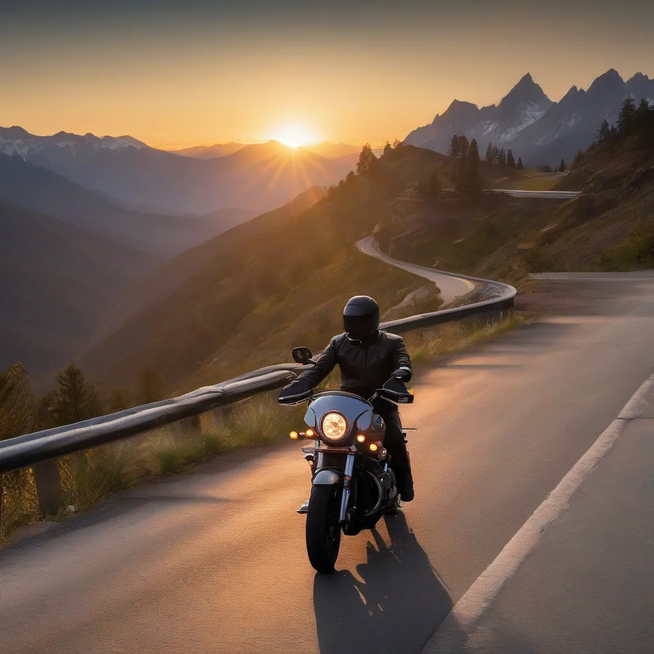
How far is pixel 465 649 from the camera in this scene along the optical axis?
3.84m

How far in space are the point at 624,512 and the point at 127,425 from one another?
4416 mm

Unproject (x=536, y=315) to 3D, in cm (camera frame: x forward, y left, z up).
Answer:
(2195, -588, 31)

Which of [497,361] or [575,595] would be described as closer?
[575,595]

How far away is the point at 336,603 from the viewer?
14.5ft

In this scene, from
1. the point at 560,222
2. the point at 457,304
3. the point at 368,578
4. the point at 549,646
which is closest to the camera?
the point at 549,646

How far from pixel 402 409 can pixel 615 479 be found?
3.72 meters

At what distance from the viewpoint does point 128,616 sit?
4402 millimetres

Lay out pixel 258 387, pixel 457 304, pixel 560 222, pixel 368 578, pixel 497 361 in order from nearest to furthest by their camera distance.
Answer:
pixel 368 578 → pixel 258 387 → pixel 497 361 → pixel 457 304 → pixel 560 222

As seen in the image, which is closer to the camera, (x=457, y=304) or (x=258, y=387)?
(x=258, y=387)

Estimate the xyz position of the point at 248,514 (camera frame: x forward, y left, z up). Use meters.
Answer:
(6.18, 0.62, -1.48)

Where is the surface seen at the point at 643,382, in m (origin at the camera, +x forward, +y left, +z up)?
(11.31, -4.58, -0.81)

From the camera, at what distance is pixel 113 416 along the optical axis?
8250 mm

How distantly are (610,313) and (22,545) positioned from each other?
19.1m

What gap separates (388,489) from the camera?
526cm

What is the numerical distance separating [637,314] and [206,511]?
58.1 ft

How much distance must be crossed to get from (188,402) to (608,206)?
6587cm

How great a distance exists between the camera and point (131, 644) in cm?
406

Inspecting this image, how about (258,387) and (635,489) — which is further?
(258,387)

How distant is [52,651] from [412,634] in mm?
1858

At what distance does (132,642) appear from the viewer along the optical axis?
409 cm

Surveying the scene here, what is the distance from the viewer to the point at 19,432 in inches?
786

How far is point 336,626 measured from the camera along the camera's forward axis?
4.15 metres
